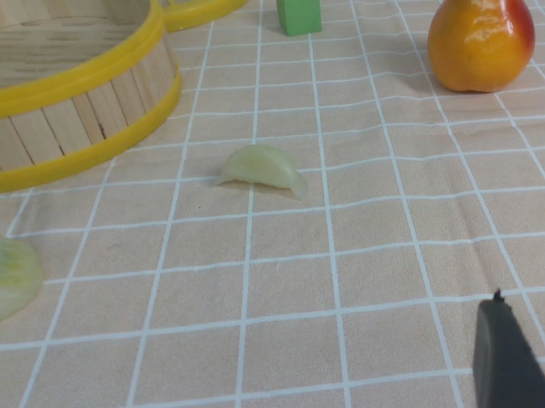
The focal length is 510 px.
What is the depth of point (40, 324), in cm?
26.7
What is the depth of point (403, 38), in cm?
48.1
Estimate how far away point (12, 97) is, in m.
0.304
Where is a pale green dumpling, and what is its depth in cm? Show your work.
Pixel: (256, 165)
Endpoints: (226, 161), (301, 175)
Apparent span = √((301 - 226)² + (175 - 161)²) = 76 px
Real span ≈ 4.9 cm
Depth = focal length × real span / apparent span = 510 × 4.9 / 76 = 32.9 cm
